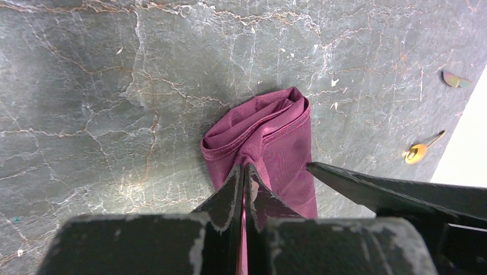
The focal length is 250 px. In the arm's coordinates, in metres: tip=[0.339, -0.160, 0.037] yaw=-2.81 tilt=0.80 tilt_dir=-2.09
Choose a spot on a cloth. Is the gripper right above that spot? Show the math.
Cloth: at (259, 136)
Where the gripper would land: (218, 152)
Offset right in the image ≈ 0.018 m
Offset up in the image ≈ 0.015 m
Image right, in the arm's axes = (cos(yaw), sin(yaw)) = (cos(-2.81), sin(-2.81)) = (-0.946, -0.326)
Image up, in the arm's axes = (-sin(yaw), cos(yaw)) = (0.326, -0.946)
Move = offset right × image right + offset up × image up = 0.018 × (-0.946, -0.326) + 0.015 × (0.326, -0.946) = (-0.012, -0.020) m
Goal = tip + move = (0.339, -0.160) + (-0.012, -0.020) = (0.327, -0.180) m
Length of the move = √((-0.012)² + (-0.020)²) = 0.023 m
Lined up (within 0.02 m)? 0.023 ≥ 0.02, so no
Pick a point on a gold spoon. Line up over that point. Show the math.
Gold spoon: at (416, 152)
Where the gripper would land: (218, 152)
Offset right in the image ≈ 0.418 m
Offset up in the image ≈ -0.123 m
Image right, in the arm's axes = (cos(yaw), sin(yaw)) = (cos(-2.81), sin(-2.81)) = (-0.946, -0.326)
Image up, in the arm's axes = (-sin(yaw), cos(yaw)) = (0.326, -0.946)
Move = offset right × image right + offset up × image up = 0.418 × (-0.946, -0.326) + (-0.123) × (0.326, -0.946) = (-0.436, -0.020) m
Goal = tip + move = (0.339, -0.160) + (-0.436, -0.020) = (-0.097, -0.180) m
Length of the move = √((-0.436)² + (-0.020)²) = 0.436 m
Lined up already (within 0.02 m)? 0.436 ≥ 0.02, so no
